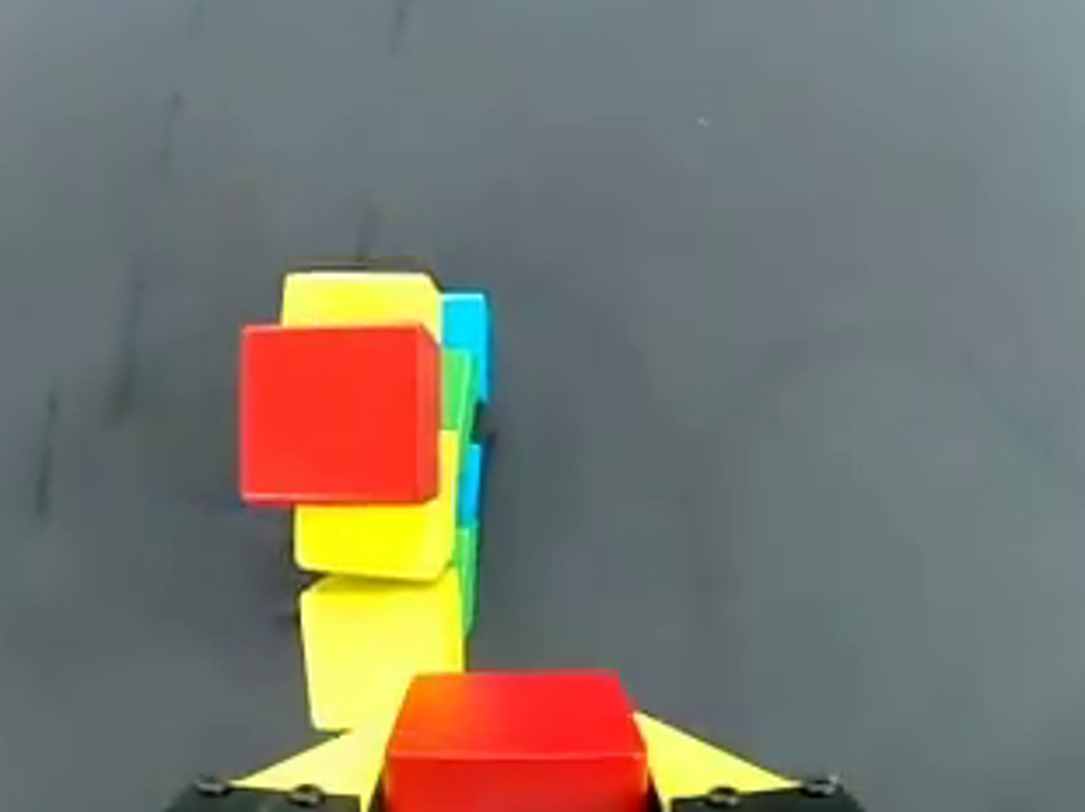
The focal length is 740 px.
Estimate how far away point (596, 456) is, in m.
0.234
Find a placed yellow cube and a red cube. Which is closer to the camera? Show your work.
Placed yellow cube: pixel (320, 299), depth ≈ 15.0 cm
Red cube: pixel (334, 397), depth ≈ 11.8 cm
Compare the depths: 11.8 < 15.0
Closer: red cube
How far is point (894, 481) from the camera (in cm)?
23.3
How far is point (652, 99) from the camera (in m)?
0.236
